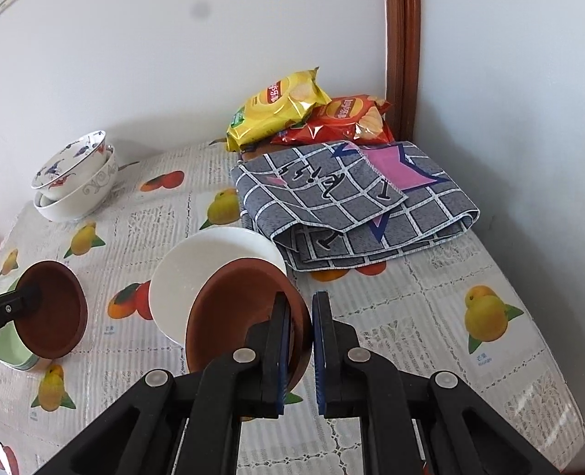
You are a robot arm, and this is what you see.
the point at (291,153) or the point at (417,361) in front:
The point at (417,361)
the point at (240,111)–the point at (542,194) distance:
50 centimetres
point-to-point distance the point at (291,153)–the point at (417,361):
29 centimetres
